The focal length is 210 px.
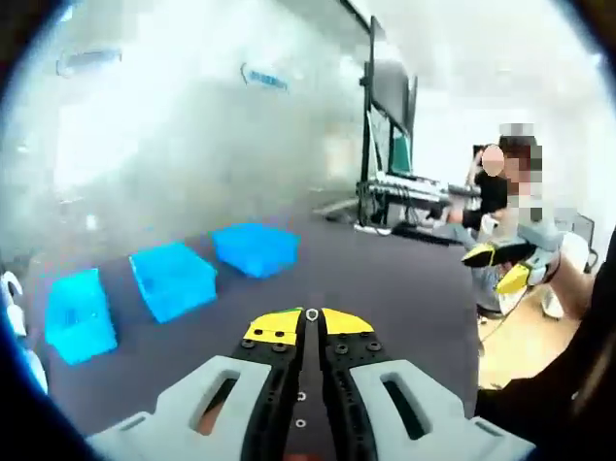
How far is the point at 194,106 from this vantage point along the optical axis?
446 millimetres

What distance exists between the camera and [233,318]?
26.0cm

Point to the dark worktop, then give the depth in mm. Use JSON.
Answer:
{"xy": [387, 289], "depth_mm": 335}

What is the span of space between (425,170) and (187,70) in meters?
3.675

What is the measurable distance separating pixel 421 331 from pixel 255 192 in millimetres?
673

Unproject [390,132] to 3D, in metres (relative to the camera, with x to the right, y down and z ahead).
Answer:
(0.573, -0.685, 1.250)

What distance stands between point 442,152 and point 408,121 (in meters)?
2.592

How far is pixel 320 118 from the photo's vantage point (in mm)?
923

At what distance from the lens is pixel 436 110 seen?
8.421 feet

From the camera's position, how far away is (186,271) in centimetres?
34.3

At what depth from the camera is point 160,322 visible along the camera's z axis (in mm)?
218

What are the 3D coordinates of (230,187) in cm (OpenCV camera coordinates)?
(-25.6, -14.0, 64.1)

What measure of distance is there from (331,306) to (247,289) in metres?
0.142

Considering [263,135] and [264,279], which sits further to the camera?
[263,135]

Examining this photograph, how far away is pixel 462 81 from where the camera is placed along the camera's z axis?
201.3cm

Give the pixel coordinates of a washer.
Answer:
[312, 313]

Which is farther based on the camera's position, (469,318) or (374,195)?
(374,195)

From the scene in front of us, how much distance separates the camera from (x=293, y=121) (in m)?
0.788
